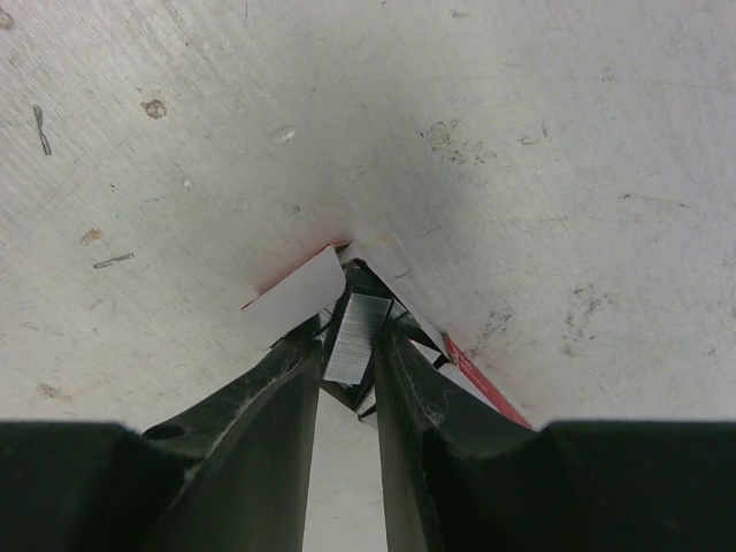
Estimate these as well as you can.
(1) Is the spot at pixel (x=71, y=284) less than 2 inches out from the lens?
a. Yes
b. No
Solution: b
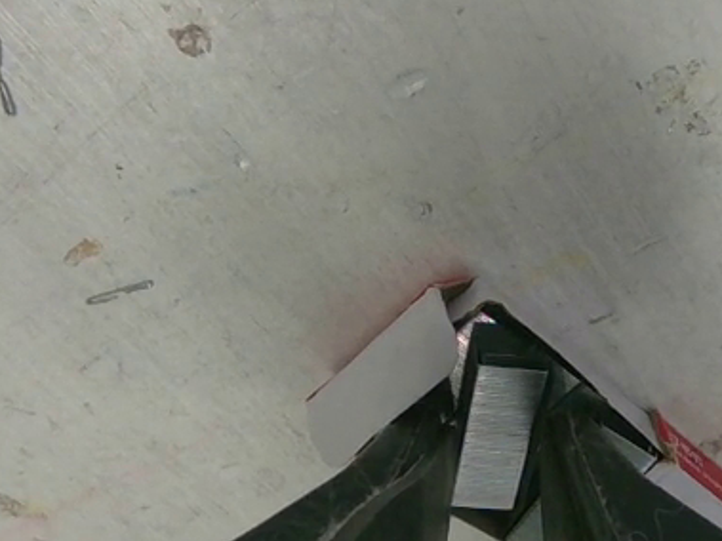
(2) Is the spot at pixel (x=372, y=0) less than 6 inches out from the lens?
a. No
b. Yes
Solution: b
